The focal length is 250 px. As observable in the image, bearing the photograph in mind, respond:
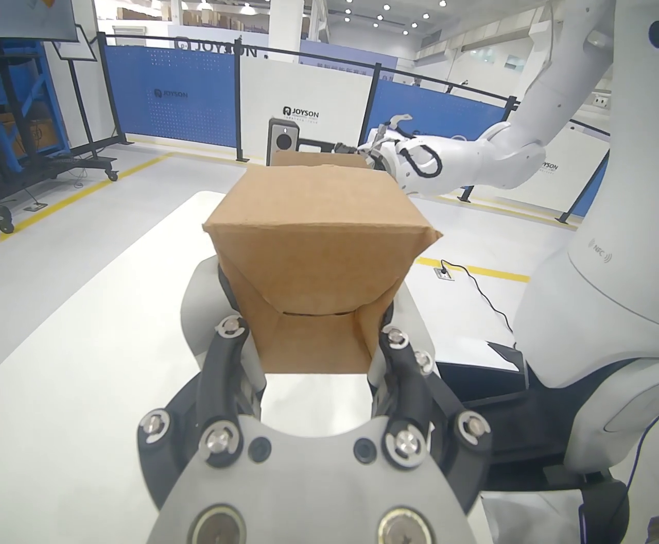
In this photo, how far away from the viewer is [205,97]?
266.4 centimetres

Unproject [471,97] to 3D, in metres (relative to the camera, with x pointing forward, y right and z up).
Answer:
(2.482, 1.669, 1.904)

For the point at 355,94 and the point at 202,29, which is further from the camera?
the point at 202,29

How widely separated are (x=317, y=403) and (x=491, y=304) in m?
1.680

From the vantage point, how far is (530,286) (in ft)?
1.354

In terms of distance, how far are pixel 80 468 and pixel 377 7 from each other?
609.5 cm

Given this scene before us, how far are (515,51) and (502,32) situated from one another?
0.508 meters

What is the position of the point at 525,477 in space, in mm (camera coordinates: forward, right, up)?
(554, 525, -499)

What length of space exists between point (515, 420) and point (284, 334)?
79.9 cm

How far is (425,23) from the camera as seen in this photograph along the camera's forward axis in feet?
13.599

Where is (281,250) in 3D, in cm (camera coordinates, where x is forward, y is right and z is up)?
(8.3, -1.1, 0.9)

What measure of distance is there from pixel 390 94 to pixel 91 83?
3207 millimetres

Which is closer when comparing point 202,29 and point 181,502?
point 181,502

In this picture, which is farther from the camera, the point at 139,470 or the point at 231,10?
the point at 231,10

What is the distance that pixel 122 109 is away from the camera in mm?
2792

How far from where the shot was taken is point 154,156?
9.024ft

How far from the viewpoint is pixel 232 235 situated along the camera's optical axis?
0.080m

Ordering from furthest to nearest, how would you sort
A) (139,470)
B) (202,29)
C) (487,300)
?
(202,29), (487,300), (139,470)

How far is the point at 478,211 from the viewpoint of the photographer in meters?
2.840

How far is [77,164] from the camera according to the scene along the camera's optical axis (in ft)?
6.215

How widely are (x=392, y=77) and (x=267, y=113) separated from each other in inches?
54.97

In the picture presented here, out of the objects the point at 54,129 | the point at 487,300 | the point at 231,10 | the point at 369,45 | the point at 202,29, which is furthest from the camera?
the point at 369,45

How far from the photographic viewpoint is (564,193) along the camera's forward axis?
290.1 centimetres
